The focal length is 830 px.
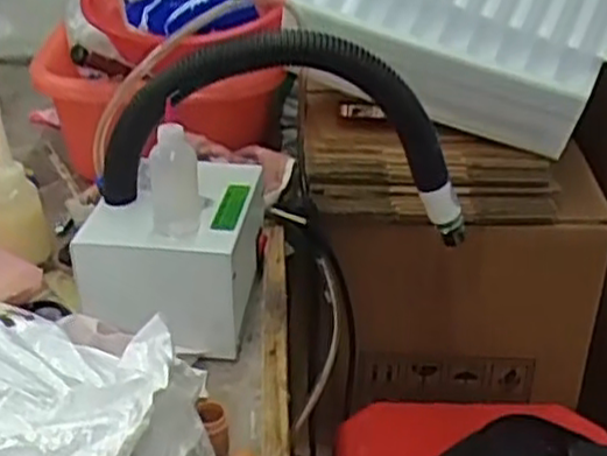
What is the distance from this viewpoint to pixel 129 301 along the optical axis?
2.191 feet

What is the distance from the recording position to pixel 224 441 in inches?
22.79

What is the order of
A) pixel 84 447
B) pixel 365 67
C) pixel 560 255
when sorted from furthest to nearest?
1. pixel 560 255
2. pixel 365 67
3. pixel 84 447

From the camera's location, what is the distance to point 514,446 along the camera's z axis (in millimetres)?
733

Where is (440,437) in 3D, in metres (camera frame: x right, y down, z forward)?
(0.137, 0.209, 0.829)

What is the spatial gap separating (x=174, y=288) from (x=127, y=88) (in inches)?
6.89

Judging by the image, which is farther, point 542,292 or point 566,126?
point 542,292

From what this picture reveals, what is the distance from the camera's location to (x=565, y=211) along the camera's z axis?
0.907 metres

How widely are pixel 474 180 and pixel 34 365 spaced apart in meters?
0.486

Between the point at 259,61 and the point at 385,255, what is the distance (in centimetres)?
33.0

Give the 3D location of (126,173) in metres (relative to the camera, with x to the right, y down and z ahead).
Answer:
(-0.150, -0.046, 0.705)

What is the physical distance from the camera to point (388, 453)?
818mm

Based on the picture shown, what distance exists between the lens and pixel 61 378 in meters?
0.550

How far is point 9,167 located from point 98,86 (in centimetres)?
13.6

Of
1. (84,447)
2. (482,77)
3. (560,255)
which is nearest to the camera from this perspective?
(84,447)

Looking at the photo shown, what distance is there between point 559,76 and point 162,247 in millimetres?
393

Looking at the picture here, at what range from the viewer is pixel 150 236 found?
2.144ft

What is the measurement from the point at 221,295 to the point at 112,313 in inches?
4.03

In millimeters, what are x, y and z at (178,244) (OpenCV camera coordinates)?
(-97, 13, 647)

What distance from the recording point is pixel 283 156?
85.6 cm

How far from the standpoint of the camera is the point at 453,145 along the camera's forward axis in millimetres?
872

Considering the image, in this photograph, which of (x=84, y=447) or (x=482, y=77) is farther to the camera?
(x=482, y=77)
